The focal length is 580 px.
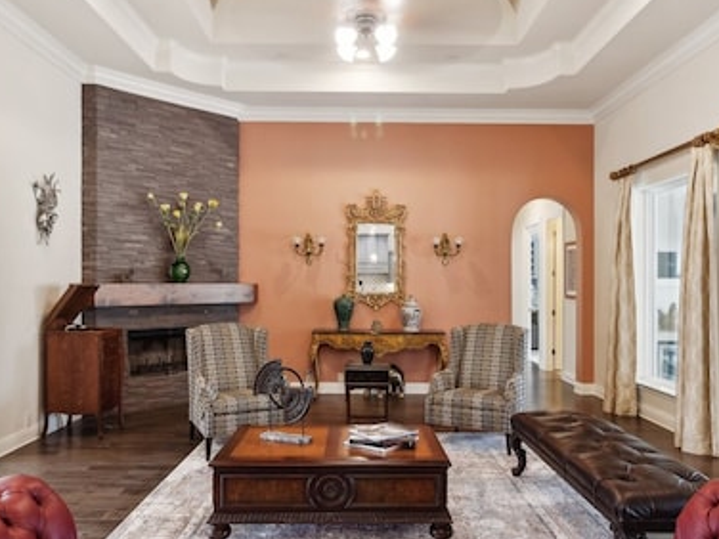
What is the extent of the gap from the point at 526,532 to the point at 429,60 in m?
5.10

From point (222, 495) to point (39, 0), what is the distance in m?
4.10

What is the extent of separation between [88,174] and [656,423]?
627 cm

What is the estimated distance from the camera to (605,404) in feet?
20.9

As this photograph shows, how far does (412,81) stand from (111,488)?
200 inches

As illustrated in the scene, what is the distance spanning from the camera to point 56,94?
555 cm

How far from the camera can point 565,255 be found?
8.88 m

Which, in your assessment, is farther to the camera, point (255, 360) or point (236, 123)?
point (236, 123)

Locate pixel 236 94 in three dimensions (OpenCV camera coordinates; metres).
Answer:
(-1.41, -2.00, 6.80)

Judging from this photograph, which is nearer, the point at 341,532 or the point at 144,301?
the point at 341,532

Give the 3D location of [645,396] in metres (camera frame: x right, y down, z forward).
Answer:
(3.00, 1.34, 5.99)

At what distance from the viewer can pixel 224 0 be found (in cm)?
609

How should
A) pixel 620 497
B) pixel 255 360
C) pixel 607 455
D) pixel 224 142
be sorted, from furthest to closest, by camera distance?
pixel 224 142
pixel 255 360
pixel 607 455
pixel 620 497

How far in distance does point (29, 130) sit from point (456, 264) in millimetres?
4769

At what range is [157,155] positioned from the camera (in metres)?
6.57

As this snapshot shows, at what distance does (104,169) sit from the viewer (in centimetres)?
610

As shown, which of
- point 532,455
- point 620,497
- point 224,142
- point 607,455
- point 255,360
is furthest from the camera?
point 224,142

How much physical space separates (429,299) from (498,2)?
11.2ft

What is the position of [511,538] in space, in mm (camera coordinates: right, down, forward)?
(827, 1461, 3092)

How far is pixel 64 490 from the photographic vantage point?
389 centimetres

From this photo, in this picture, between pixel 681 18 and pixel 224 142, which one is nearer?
pixel 681 18

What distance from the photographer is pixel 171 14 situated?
552cm

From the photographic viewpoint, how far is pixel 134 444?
502cm
